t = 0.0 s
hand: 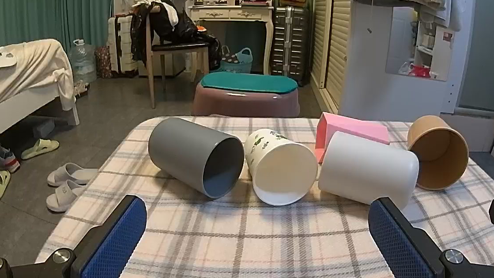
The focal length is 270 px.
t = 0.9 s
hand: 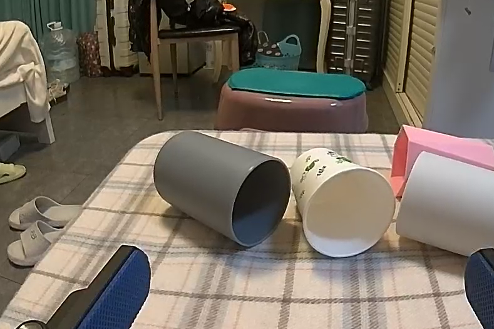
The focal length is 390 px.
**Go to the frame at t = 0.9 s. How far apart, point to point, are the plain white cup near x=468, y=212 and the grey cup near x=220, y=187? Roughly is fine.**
In the real scene, the plain white cup near x=468, y=212 and the grey cup near x=220, y=187 are separated by 18 centimeters, point to point.

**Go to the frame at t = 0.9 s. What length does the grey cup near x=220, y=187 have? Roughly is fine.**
Taking its longest dimension, the grey cup near x=220, y=187 measures about 12 centimeters.

